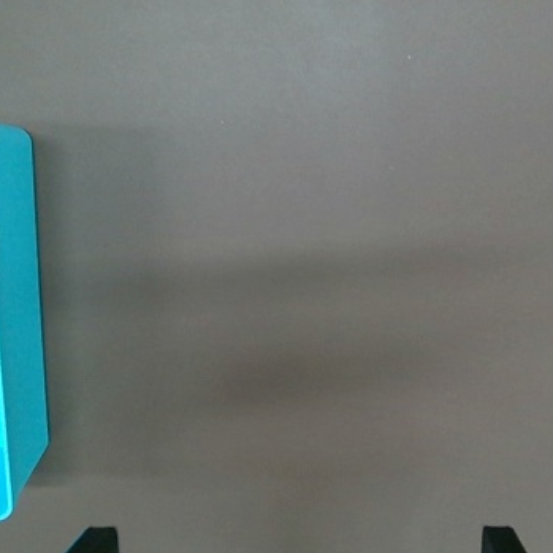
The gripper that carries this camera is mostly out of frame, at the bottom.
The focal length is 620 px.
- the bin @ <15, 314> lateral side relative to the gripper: left
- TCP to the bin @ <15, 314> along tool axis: 32.2 centimeters
